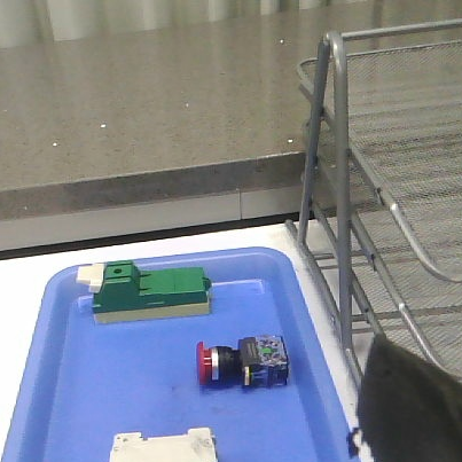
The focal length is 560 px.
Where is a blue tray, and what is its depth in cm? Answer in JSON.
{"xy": [98, 381], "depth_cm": 51.2}
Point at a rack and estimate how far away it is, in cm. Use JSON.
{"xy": [416, 177], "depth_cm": 44.5}
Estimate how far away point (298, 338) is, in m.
0.494
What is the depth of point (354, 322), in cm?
53.0
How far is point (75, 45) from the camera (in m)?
1.099
